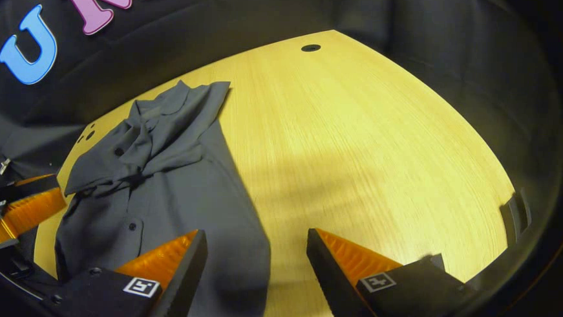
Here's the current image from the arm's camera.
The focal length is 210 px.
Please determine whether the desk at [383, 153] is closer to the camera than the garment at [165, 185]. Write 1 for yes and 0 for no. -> 1
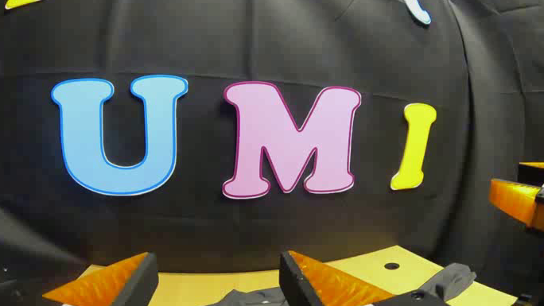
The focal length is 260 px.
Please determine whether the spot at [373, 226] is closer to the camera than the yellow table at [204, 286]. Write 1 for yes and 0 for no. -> 0
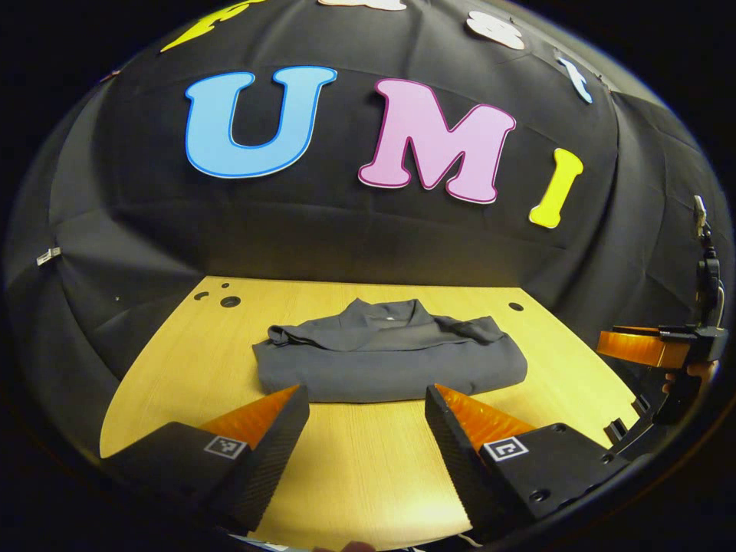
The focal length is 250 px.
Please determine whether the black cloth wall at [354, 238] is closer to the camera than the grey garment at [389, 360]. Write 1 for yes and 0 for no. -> 0
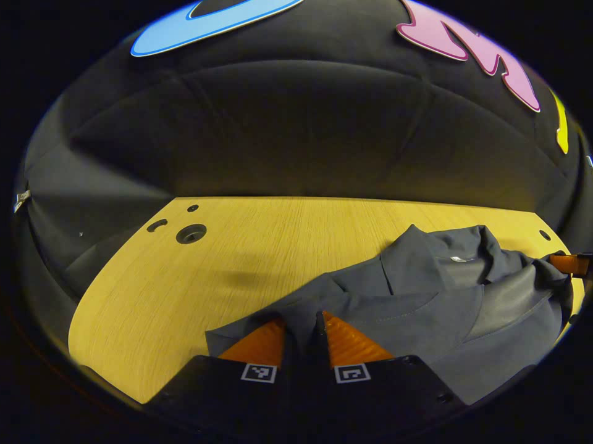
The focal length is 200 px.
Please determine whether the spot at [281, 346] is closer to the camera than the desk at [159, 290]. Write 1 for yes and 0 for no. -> 1
